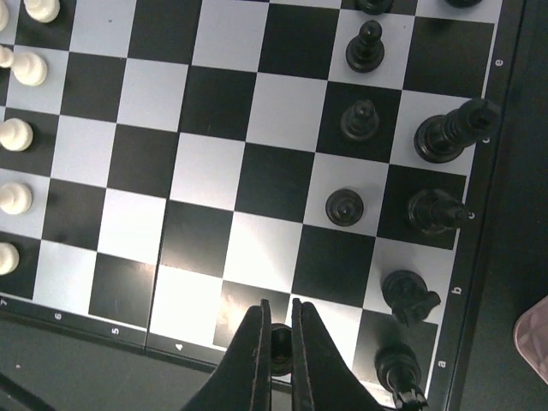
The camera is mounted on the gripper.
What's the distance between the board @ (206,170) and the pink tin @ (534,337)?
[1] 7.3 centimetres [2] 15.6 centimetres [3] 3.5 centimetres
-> 2
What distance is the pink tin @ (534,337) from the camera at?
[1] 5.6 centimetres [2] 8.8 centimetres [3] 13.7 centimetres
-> 3
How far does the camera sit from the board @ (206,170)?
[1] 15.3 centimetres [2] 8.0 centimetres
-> 1
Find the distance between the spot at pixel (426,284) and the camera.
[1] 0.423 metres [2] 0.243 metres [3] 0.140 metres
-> 3
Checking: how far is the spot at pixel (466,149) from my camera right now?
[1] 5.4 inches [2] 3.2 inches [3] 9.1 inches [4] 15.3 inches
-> 1
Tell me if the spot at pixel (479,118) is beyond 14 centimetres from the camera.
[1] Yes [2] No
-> 2
